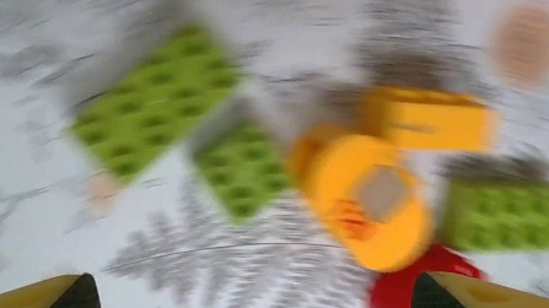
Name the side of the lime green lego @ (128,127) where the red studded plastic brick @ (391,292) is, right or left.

right

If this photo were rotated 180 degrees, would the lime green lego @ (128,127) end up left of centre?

no

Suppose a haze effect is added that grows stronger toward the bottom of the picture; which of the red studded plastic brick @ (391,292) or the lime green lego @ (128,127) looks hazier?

the red studded plastic brick

